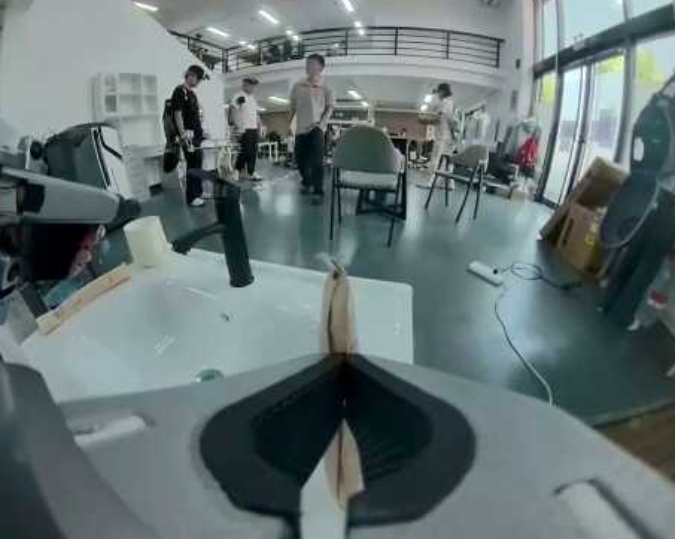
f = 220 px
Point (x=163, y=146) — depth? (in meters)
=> 2.760
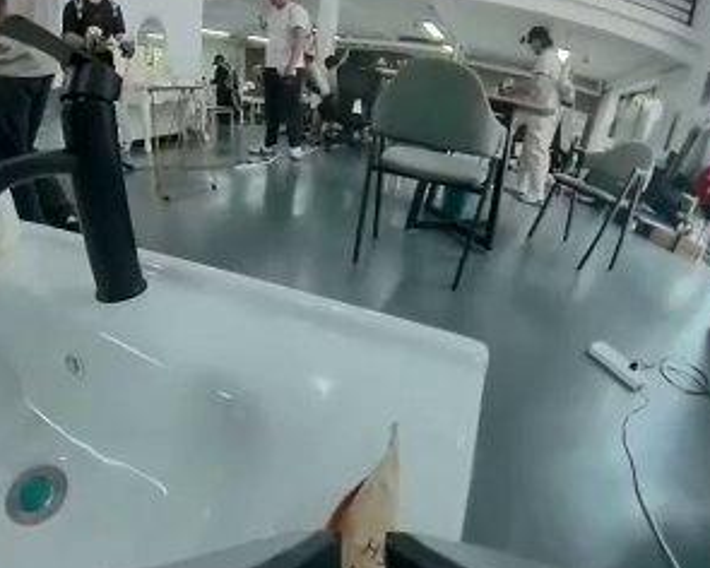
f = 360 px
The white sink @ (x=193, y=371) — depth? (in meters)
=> 0.221
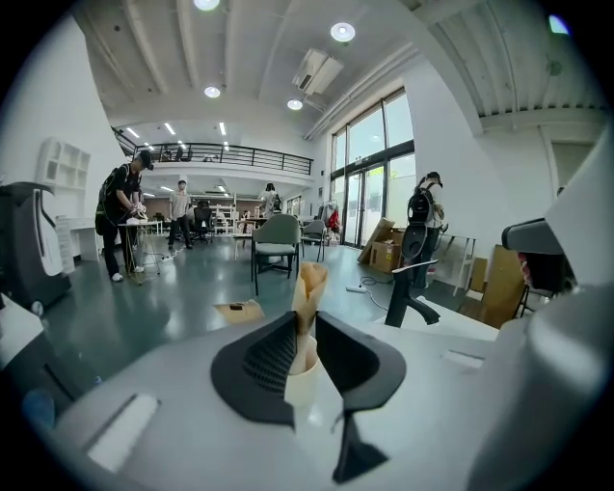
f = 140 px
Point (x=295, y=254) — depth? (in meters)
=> 1.584
